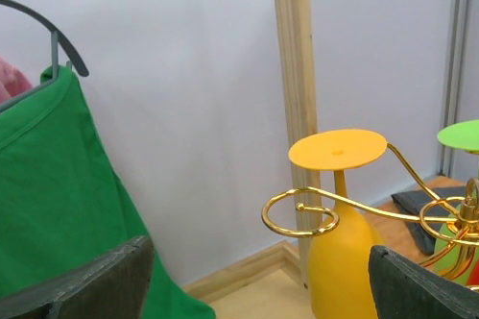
<question>What side-to-side motion aligns the claw with the wooden post in cm? Digits only. Positive means right.</question>
<answer>+3.3</answer>
<question>How much farther forward along the tool axis is the wooden post than the fingertips in cm? Digits only.</question>
<answer>33.2</answer>
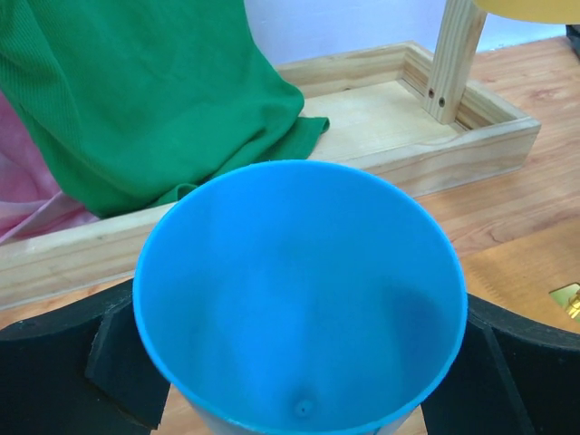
<question>What side-to-side motion aligns the claw with the wooden post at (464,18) in cm? Digits only. Count right as positive.</question>
<answer>+16.1</answer>
<question>How much farther forward along the tool axis is the wooden post than the fingertips in cm? Digits only.</question>
<answer>29.6</answer>
